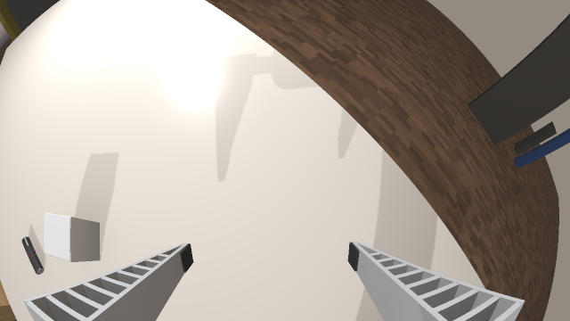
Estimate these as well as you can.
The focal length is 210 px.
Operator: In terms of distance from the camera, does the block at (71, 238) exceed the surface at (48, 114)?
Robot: no
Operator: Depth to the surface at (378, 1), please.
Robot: 1.714m
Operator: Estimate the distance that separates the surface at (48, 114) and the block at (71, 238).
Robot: 0.234m
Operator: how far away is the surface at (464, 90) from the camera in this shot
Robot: 1.435m
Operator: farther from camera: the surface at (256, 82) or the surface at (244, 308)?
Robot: the surface at (256, 82)
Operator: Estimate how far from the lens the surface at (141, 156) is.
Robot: 0.186m
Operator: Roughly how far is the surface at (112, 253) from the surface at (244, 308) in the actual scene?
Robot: 0.140m
